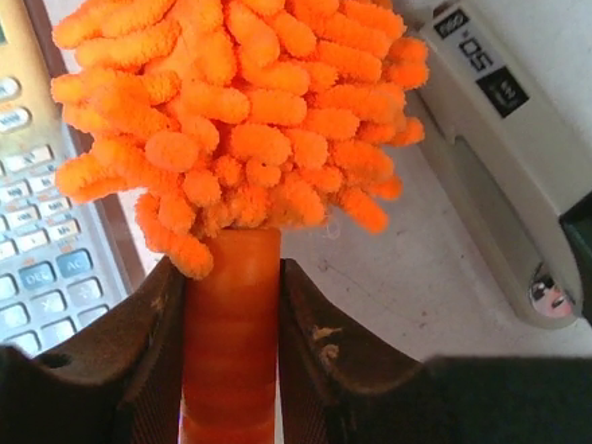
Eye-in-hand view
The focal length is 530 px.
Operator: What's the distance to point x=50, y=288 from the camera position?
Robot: about 0.175m
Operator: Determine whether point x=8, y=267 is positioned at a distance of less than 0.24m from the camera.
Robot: yes
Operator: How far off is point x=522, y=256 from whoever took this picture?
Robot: about 0.234m
